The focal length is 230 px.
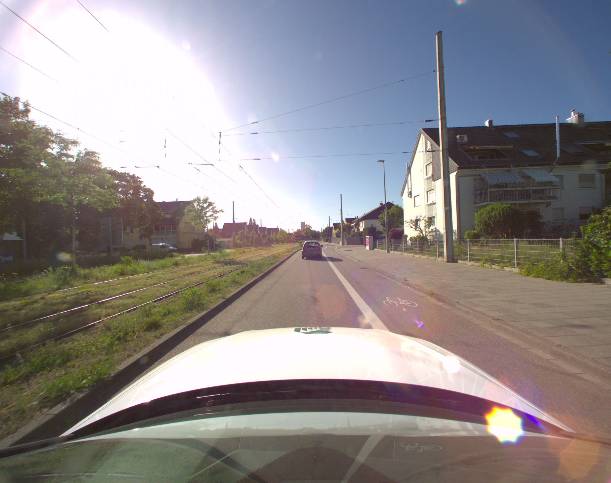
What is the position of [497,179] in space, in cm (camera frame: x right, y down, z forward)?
(1528, -486, 1857)

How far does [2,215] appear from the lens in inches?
521

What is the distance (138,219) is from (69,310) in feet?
102

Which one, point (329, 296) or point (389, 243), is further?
point (389, 243)

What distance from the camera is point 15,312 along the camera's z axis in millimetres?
5447

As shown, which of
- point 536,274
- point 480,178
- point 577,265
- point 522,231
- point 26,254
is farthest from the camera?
point 26,254

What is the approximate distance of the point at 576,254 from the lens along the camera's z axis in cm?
656

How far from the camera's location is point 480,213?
16.5m

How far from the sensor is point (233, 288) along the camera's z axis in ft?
24.2

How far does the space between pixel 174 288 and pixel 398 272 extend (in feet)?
28.3

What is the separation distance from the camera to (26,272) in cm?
1457

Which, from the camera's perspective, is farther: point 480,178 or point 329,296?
point 480,178

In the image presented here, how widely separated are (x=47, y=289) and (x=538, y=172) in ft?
102

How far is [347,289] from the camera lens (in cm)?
733

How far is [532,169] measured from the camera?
19146 mm

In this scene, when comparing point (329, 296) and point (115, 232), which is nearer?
point (329, 296)

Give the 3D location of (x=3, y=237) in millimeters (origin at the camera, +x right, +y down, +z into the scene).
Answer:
(-18319, -170, 13691)

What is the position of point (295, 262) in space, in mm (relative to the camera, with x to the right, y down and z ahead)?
(-1054, 1584, 16783)

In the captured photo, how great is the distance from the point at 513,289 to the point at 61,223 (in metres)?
33.3

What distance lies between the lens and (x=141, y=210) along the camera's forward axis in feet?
108

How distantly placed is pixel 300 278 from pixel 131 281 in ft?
23.2

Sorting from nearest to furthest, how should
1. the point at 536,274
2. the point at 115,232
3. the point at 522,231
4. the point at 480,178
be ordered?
the point at 536,274, the point at 522,231, the point at 480,178, the point at 115,232

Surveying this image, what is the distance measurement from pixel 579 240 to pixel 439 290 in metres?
4.26
